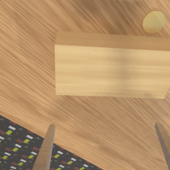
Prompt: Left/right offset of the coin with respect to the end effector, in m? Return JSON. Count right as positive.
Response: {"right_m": 0.043}

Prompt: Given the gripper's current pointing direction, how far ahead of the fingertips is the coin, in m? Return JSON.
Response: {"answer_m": 0.070}

